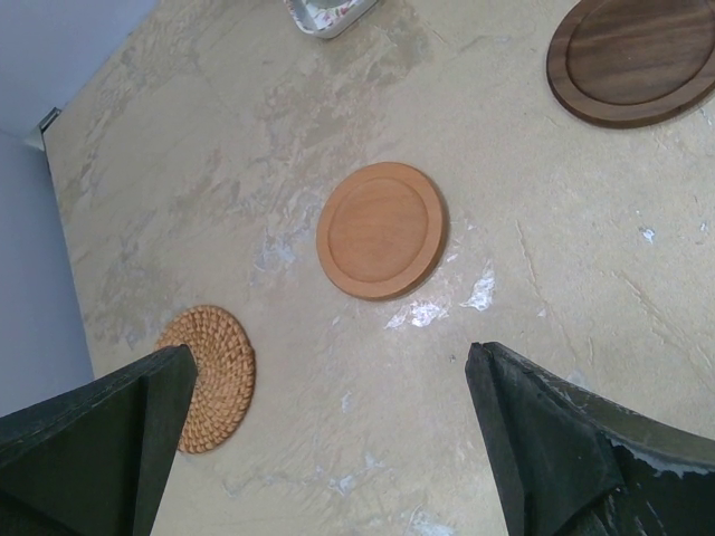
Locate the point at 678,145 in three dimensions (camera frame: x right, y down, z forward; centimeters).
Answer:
(16.2, -6.2, 24.0)

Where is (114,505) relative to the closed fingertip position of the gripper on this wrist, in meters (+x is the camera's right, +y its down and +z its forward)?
(-0.044, 0.024, -0.048)

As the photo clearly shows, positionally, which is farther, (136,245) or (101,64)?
(101,64)

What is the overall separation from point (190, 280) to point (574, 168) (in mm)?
291

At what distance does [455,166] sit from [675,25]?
0.433 ft

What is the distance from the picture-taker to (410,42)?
0.333 meters

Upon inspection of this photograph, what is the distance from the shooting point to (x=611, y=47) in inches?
10.25

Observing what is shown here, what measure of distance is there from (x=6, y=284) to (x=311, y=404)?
338 mm

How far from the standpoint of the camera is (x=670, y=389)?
0.722 ft

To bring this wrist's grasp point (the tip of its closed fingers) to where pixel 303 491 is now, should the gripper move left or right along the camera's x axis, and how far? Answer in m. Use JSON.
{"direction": "left", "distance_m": 0.027}

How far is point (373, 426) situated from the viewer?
0.939ft

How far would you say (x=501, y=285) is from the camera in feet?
0.879

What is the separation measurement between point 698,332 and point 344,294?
0.192 m

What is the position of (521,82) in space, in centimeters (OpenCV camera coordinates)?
(9.8, -11.2, 28.8)

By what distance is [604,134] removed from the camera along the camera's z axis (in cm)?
25.8

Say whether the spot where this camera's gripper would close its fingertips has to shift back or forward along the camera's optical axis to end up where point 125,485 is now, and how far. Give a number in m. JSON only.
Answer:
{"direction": "back", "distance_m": 0.043}

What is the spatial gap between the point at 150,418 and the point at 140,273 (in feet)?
1.102

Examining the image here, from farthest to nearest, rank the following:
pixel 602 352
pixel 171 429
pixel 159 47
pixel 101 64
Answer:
pixel 101 64 → pixel 159 47 → pixel 602 352 → pixel 171 429

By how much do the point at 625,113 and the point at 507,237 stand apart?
3.41 inches

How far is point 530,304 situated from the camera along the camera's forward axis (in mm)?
258

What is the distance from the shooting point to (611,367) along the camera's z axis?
0.233 metres

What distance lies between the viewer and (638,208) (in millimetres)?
242

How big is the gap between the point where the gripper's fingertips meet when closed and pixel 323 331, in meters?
0.170

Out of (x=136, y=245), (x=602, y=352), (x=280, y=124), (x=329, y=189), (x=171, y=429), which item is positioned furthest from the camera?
(x=136, y=245)

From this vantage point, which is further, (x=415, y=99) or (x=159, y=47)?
(x=159, y=47)

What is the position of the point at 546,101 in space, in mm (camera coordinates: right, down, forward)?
(110, -97, 277)

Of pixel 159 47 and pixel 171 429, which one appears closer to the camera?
pixel 171 429
